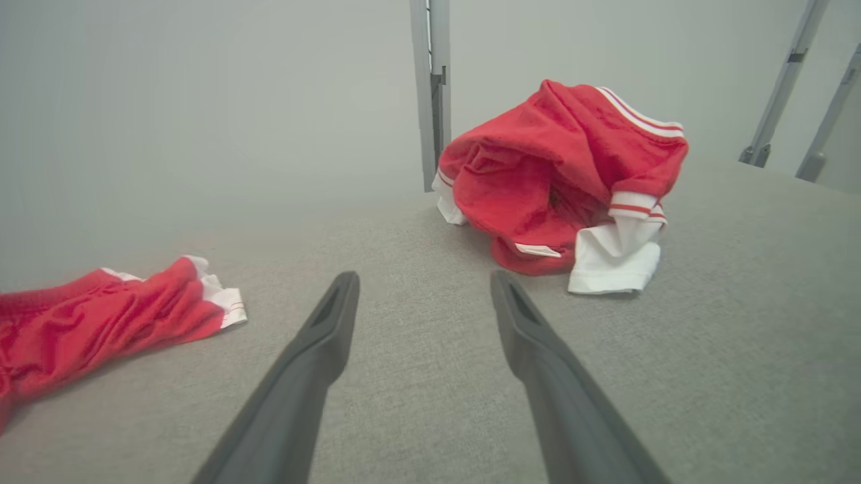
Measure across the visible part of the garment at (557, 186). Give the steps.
Real size: about 15.7 cm
Edge pixels: (487, 233), (656, 121)
Size in the image = sqrt((656 - 487)^2 + (233 - 121)^2) = 203 px
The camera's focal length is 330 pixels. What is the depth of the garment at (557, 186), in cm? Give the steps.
Distance = focal length * real size / size in the image = 330 * 15.7 / 203 = 25.5 cm
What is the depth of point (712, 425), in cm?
17.0
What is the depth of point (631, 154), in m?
0.237
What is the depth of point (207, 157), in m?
0.599
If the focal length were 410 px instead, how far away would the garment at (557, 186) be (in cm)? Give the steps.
Distance = focal length * real size / size in the image = 410 * 15.7 / 203 = 31.7 cm
